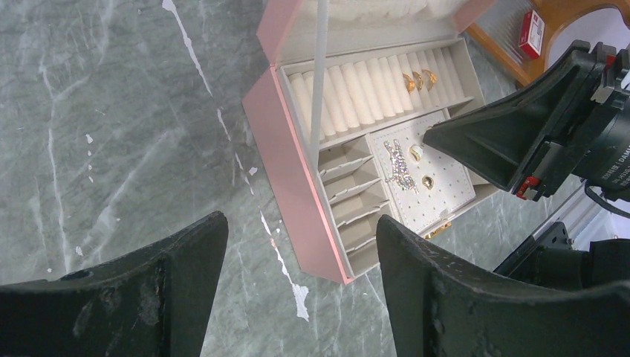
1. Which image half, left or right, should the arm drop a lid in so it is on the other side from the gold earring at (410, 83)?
Left
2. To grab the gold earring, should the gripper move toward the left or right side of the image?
Right
